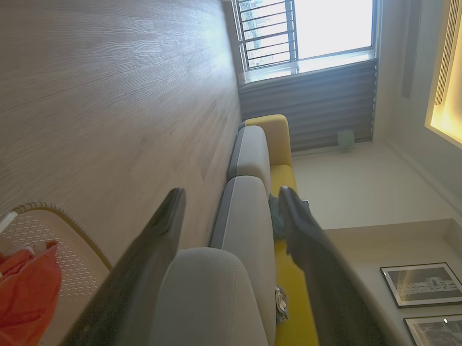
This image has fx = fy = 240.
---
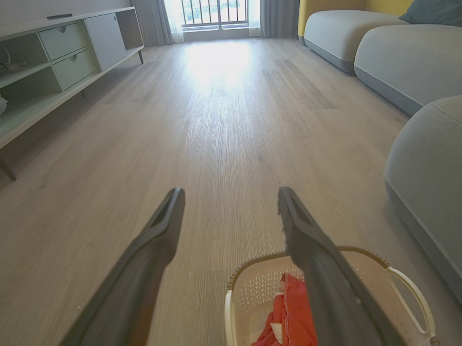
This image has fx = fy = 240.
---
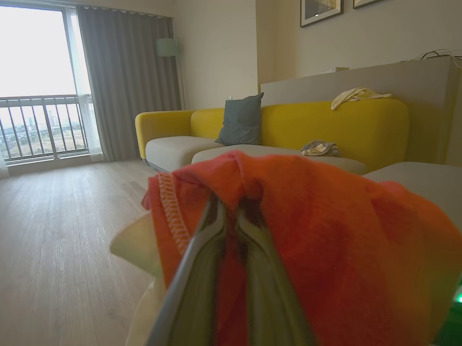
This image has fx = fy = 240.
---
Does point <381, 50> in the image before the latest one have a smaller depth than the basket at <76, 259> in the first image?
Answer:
Nope.
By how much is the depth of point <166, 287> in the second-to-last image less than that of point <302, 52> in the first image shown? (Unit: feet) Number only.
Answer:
8.3
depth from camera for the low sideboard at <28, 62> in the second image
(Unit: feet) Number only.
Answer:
3.5
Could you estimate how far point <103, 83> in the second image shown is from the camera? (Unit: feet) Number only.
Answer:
6.2
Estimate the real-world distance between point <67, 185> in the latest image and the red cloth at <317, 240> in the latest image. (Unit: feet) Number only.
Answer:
8.5
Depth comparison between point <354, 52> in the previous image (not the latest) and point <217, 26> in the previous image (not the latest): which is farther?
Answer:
point <217, 26> in the previous image (not the latest)
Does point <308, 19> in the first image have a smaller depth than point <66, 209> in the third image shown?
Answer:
Nope.
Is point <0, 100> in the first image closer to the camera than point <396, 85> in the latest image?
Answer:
Yep.
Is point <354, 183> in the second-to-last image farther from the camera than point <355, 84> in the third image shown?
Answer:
Nope.
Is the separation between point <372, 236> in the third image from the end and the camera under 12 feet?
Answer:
Yep.
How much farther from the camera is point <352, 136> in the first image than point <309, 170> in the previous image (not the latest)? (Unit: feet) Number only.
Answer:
8.4
